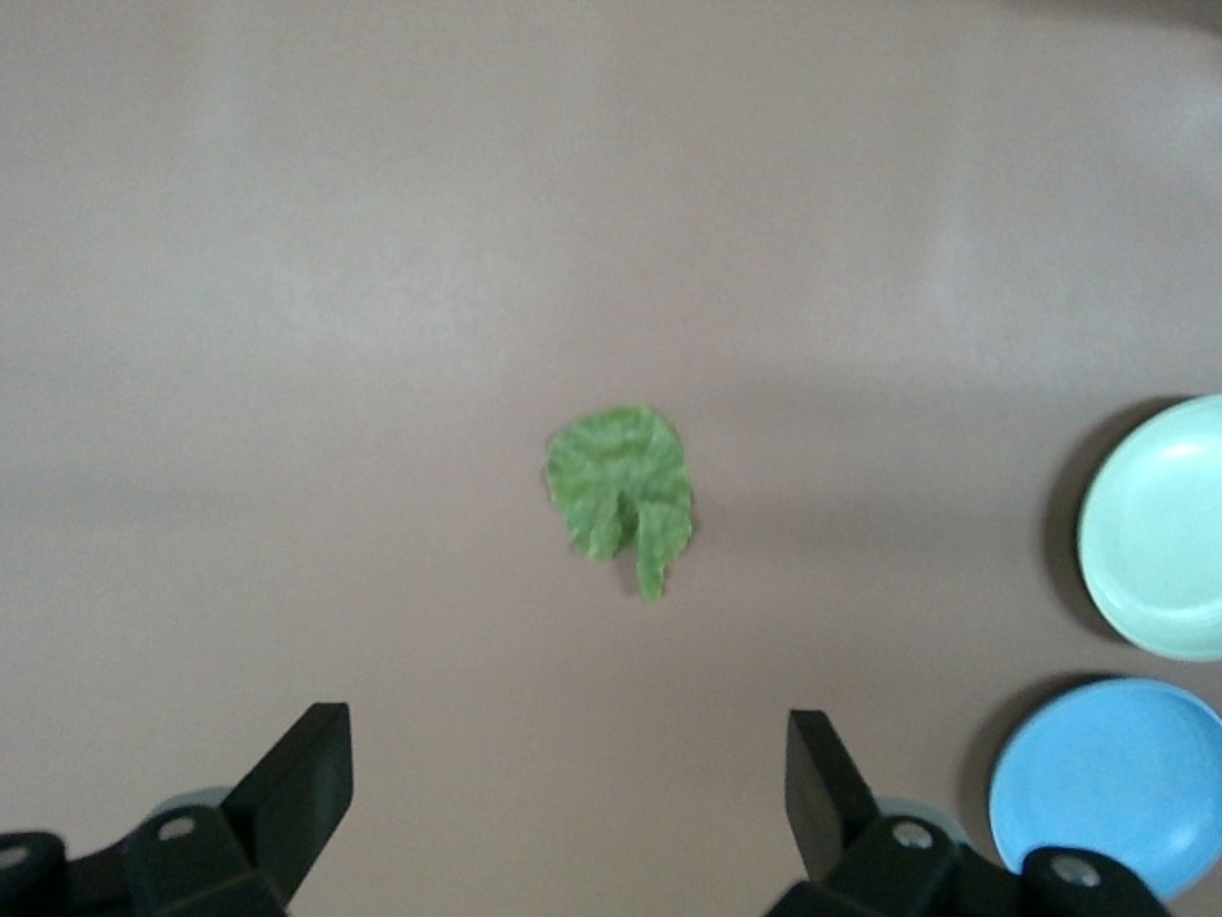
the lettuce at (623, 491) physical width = 97 millimetres
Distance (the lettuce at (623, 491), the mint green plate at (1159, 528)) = 403 millimetres
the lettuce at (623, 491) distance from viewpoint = 542 millimetres
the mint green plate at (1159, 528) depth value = 550 millimetres
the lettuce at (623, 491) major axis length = 144 millimetres
